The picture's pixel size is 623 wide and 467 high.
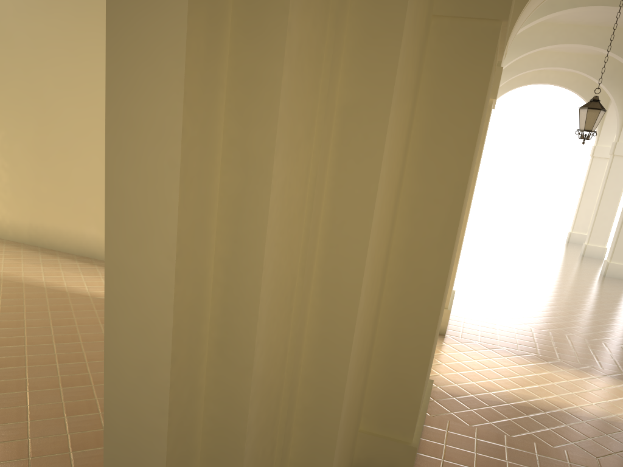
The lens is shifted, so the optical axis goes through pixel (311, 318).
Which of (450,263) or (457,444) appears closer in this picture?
(450,263)

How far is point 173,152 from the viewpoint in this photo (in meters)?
2.10

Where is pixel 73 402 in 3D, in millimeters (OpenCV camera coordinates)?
(-2312, 819, 5171)

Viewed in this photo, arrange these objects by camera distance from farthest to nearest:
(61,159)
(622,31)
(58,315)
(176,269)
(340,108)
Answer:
(622,31)
(61,159)
(58,315)
(340,108)
(176,269)

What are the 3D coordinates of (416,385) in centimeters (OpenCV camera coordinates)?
(84, 54, 429)

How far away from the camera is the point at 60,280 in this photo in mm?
8809

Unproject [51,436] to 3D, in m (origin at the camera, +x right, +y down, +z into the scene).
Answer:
(-2.25, 1.02, 4.60)

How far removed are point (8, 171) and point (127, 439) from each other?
392 inches

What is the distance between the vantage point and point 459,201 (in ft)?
12.5

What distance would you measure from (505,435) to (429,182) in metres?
3.11

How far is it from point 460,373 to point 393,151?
4578 millimetres

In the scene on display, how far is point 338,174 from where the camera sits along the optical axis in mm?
3034

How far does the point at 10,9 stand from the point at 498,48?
9.39 m

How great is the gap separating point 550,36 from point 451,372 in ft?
40.7

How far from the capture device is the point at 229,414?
2.77 metres

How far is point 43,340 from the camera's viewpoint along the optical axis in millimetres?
6462

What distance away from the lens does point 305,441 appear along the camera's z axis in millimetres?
3573

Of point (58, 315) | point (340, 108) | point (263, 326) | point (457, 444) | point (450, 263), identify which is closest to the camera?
point (263, 326)

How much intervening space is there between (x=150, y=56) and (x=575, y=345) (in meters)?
8.74

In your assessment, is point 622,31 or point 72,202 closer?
point 72,202

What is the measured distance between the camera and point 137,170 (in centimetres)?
217

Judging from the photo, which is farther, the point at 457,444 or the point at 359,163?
the point at 457,444

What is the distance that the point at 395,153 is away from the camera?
10.8 feet
